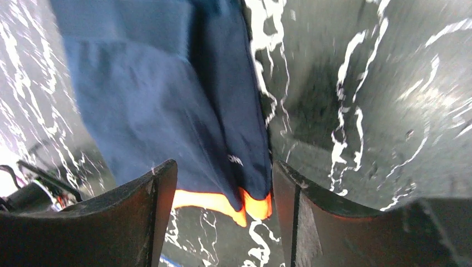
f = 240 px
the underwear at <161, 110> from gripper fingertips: 7 cm
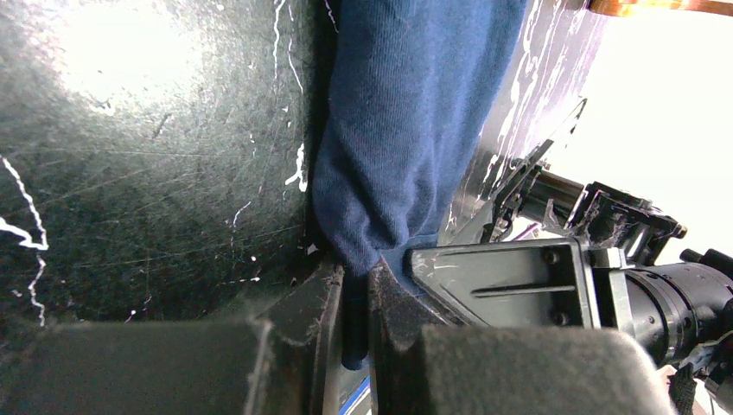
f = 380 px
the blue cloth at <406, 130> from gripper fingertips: 6 cm
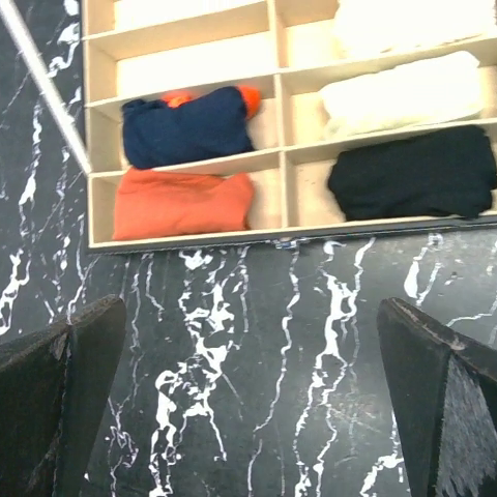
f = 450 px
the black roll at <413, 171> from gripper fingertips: 19 cm
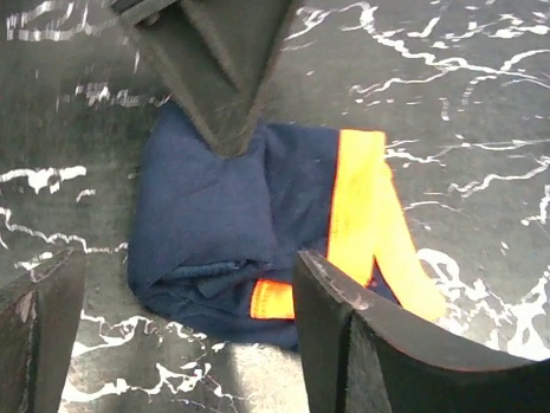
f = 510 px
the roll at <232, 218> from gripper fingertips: 6 cm
